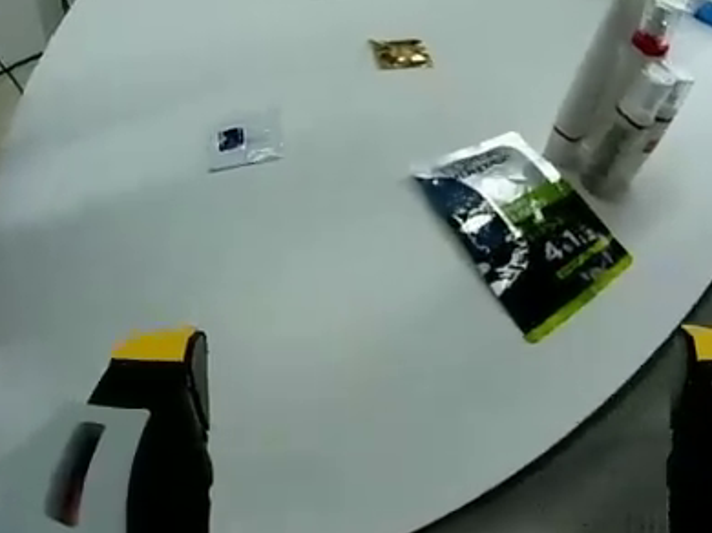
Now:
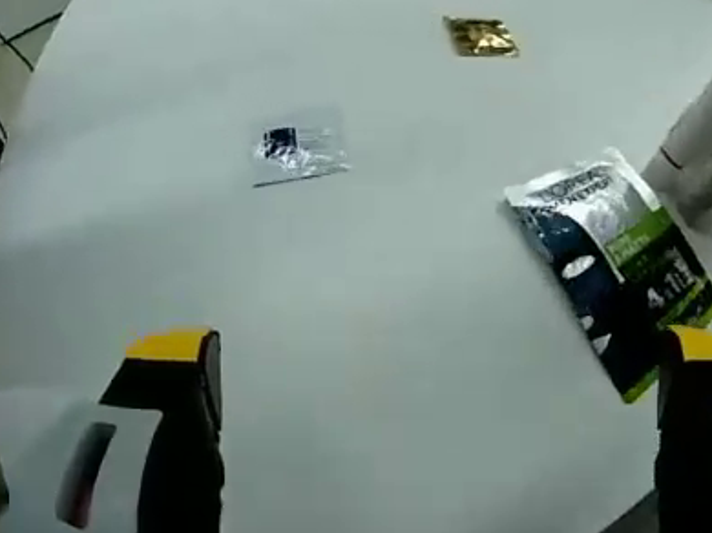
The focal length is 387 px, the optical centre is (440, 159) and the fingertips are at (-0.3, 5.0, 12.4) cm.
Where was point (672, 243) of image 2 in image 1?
[572, 206]
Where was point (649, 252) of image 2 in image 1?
[546, 213]
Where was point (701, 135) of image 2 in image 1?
[581, 105]
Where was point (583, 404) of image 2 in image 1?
[494, 348]
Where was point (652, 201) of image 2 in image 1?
[552, 173]
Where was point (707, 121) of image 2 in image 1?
[585, 92]
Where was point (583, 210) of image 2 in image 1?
[480, 180]
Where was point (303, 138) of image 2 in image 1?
[250, 135]
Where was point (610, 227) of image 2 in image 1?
[507, 193]
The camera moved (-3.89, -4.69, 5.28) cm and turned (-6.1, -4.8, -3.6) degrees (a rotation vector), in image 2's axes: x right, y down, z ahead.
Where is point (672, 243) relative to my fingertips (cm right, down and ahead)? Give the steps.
In image 1: (572, 206)
Lens distortion: too large to triangulate
Estimated depth ≈ 24.0 cm
Right of the camera ≈ 16.9 cm
Down from the camera ≈ 6.1 cm
From the fingertips = (right, down, depth) − fingertips = (16.9, 6.1, 24.0) − (-0.3, 5.0, 12.4) = (17.2, 1.1, 11.6) cm
Between the fingers? no
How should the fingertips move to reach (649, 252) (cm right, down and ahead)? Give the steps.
In image 1: (546, 213)
Lens distortion: too large to triangulate
Estimated depth ≈ 23.3 cm
Right of the camera ≈ 14.4 cm
Down from the camera ≈ 6.4 cm
From the fingertips = (right, down, depth) − fingertips = (14.4, 6.4, 23.3) − (-0.3, 5.0, 12.4) = (14.7, 1.4, 10.9) cm
Between the fingers? no
